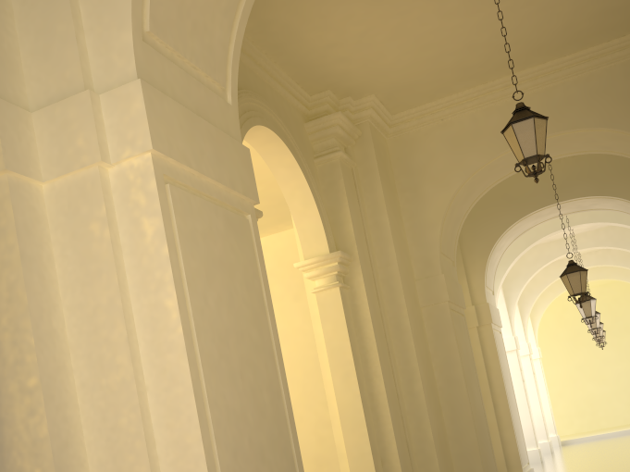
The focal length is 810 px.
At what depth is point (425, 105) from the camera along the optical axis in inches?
515

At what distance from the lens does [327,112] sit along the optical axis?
39.4ft

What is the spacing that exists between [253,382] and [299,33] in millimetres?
6030

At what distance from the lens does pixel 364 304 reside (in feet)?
36.7

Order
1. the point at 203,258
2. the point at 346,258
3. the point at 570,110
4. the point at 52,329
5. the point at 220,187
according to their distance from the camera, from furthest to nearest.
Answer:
the point at 570,110, the point at 346,258, the point at 220,187, the point at 203,258, the point at 52,329

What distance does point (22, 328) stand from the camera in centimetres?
441

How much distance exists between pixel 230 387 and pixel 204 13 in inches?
101

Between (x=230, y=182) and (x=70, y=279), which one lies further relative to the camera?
(x=230, y=182)

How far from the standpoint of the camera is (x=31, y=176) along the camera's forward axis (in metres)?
4.77

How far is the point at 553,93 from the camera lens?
1261 centimetres

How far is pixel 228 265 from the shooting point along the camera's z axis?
5.33 m

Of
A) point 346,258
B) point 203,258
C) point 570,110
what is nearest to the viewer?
point 203,258

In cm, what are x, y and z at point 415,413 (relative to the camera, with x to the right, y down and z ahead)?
(146, 253, 1145)

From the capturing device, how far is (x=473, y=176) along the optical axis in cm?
1301

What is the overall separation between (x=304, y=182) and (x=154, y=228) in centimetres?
634

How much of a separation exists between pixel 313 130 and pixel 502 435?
8.05m

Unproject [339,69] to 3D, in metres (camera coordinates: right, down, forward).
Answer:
(0.32, -2.16, 11.35)

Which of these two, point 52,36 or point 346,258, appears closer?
point 52,36

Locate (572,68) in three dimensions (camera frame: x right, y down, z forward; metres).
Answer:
(3.71, -2.37, 12.47)

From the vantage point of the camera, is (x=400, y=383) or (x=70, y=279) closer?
(x=70, y=279)

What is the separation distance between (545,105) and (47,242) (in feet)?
31.1

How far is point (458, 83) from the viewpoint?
41.3 ft

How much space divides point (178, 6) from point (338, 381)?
21.0ft
